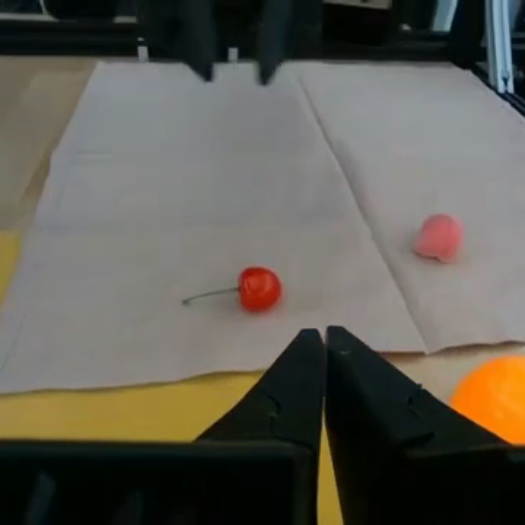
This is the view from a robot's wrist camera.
Straight-line distance, gripper fingertips to the orange at pixel (519, 398) (metres)? Answer in a sentence.
Answer:
I estimate 0.116 m.
